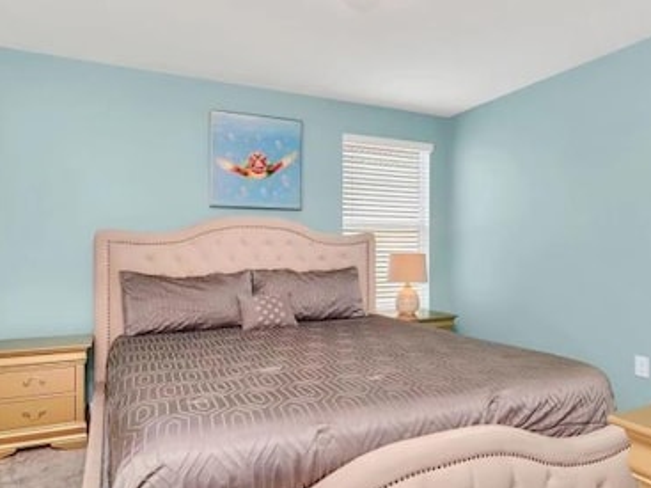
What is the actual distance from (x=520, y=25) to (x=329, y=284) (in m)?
1.94

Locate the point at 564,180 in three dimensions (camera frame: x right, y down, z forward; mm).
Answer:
(1664, -437, 3353)

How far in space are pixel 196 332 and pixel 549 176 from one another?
2642 mm

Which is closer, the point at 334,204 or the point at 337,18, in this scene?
the point at 337,18

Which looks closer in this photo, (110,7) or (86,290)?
(110,7)

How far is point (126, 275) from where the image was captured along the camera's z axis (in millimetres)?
3036

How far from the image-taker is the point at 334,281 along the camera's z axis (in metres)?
3.41

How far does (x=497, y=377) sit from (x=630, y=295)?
5.41 ft

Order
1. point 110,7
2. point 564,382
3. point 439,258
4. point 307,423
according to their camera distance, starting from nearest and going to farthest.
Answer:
point 307,423 → point 564,382 → point 110,7 → point 439,258

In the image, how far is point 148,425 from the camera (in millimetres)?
1347

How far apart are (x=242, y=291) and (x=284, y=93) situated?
1667mm

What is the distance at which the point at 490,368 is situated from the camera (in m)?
1.94

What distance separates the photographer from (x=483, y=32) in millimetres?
2798

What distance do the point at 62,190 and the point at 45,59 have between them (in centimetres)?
83

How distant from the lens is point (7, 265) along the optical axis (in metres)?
3.06

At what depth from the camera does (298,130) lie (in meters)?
3.86

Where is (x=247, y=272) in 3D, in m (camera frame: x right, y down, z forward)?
(-0.52, 0.20, 3.30)

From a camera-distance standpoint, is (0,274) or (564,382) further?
(0,274)

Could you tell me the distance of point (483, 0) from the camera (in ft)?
8.03

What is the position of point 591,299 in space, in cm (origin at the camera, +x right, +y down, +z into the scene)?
(176, 37, 316)

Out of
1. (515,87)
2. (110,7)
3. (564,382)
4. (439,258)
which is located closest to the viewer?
(564,382)

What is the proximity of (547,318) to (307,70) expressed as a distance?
244 cm

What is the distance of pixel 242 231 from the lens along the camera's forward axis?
3.55m
